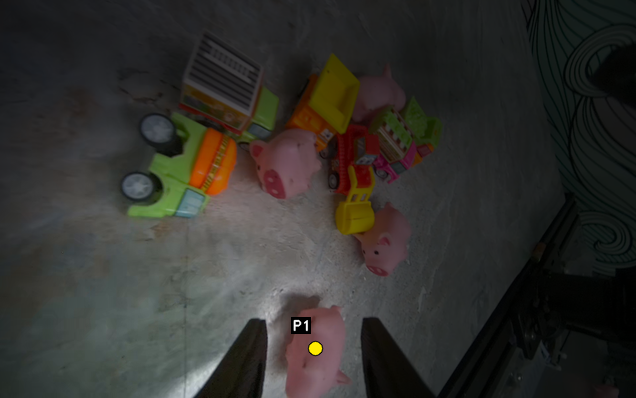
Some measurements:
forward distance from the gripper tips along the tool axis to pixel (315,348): 0.012 metres.
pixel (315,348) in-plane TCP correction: Right by 0.001 metres and down by 0.033 metres.
